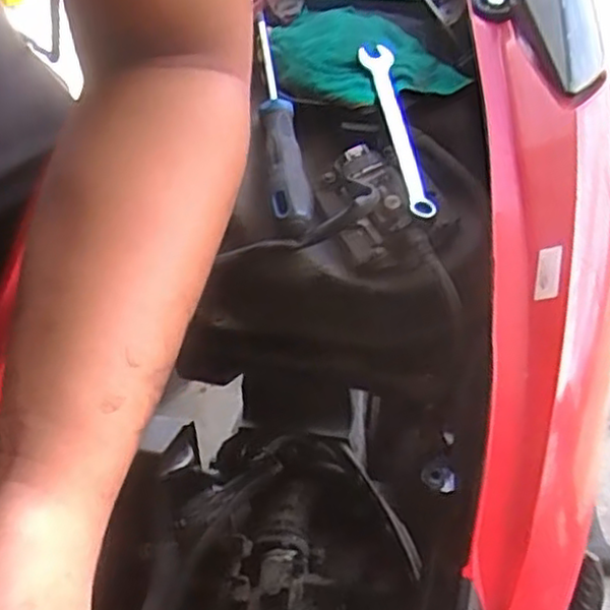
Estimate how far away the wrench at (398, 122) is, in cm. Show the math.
Edges: (373, 47), (431, 219)
Actual span across the view ≈ 13.2 cm
Apparent span = √((431 - 373)² + (219 - 47)²) = 182 px
Focal length ≈ 720 px
Depth = focal length × actual span / apparent span = 720 × 13.2 / 182 = 52.2 cm
